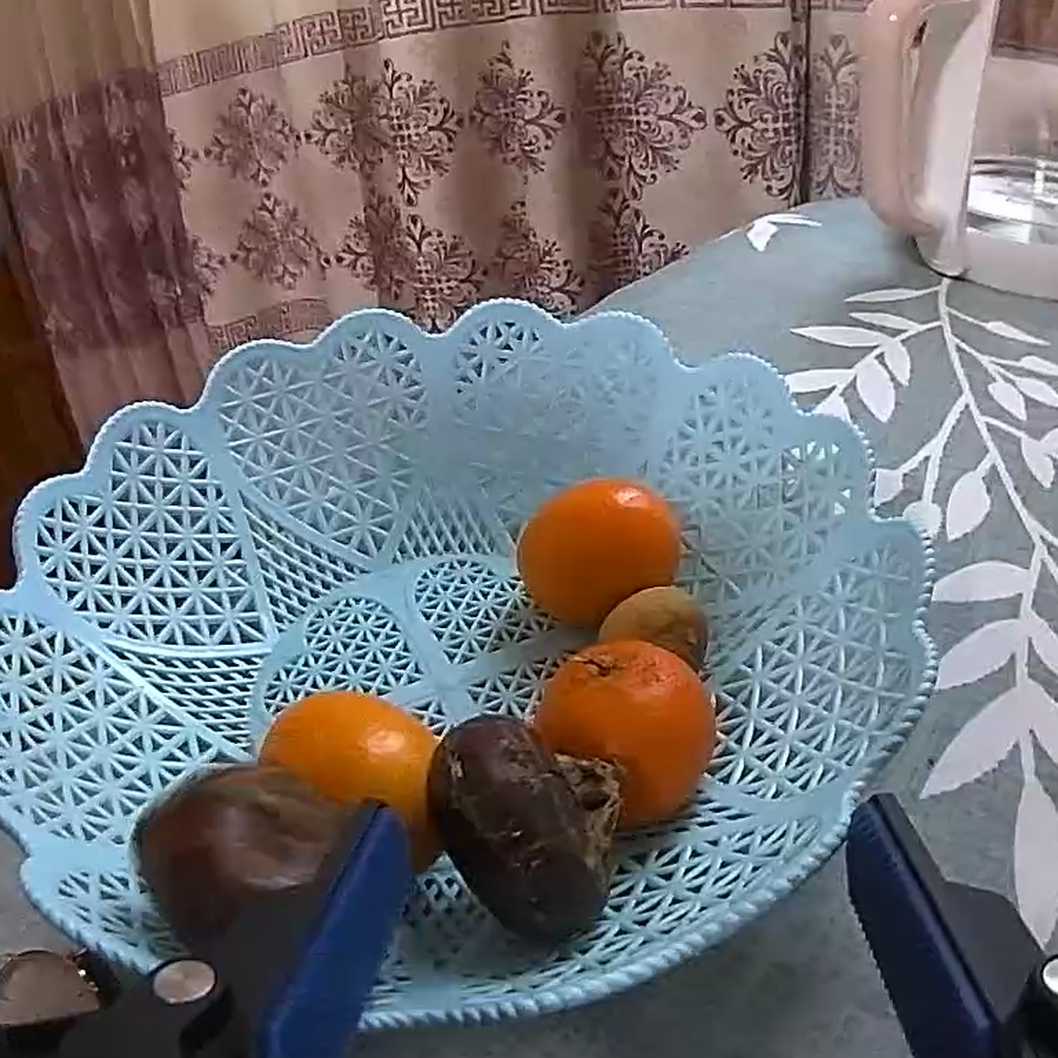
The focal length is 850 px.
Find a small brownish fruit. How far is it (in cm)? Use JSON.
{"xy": [667, 619], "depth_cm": 19.7}
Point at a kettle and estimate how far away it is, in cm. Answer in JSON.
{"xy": [1011, 97], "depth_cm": 34.9}
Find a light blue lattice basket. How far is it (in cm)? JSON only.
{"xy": [284, 537], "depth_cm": 23.5}
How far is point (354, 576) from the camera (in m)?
0.240
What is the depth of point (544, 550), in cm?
21.1
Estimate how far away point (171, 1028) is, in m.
0.064
